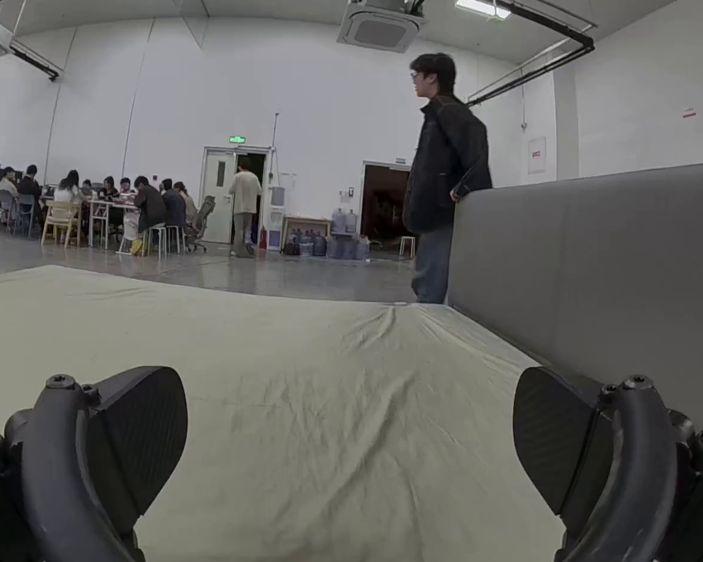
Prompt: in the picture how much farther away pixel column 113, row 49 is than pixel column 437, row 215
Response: 3.78 metres, approximately.

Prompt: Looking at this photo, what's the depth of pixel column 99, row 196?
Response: About 4.64 metres from the camera.

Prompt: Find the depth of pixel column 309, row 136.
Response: Maybe 6.77 metres.

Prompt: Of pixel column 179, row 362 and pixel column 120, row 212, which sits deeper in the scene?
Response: Farther: pixel column 120, row 212

